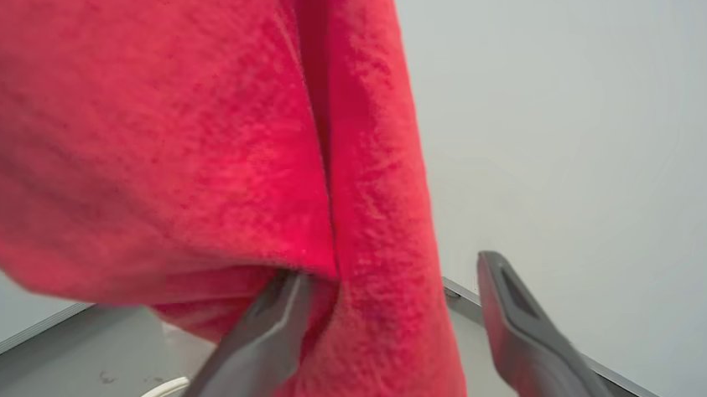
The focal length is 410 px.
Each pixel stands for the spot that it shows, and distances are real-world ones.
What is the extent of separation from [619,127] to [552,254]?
201mm

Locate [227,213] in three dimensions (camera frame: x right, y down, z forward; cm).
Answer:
(-2.6, 0.3, 8.6)

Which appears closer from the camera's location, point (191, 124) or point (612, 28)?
point (191, 124)

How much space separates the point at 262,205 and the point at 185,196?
1.5cm

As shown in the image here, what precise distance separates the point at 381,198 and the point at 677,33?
491 millimetres

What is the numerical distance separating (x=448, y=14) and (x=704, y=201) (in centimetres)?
38.8

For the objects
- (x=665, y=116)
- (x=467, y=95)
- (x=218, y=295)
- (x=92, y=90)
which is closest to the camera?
(x=92, y=90)

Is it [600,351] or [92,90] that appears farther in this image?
[600,351]

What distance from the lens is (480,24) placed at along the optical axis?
53.1cm

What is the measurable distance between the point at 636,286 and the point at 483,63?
14.49 inches

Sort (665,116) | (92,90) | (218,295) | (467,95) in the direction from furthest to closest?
(467,95) → (665,116) → (218,295) → (92,90)

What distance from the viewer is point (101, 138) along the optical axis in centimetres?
7.5

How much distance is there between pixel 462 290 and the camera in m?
0.705

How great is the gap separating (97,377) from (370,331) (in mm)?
637

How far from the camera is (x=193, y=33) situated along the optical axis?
8.2 cm

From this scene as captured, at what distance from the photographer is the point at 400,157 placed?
9.3cm

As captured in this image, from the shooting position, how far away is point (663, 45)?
421 millimetres

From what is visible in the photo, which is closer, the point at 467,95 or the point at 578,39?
the point at 578,39

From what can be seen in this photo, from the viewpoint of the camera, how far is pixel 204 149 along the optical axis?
8.5 centimetres

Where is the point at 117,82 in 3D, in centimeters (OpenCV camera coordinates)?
(-4.1, -2.0, 7.6)

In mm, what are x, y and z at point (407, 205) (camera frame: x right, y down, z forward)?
(13, 2, 95)

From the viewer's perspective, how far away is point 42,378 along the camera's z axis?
563 millimetres

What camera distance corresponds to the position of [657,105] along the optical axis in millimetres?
445
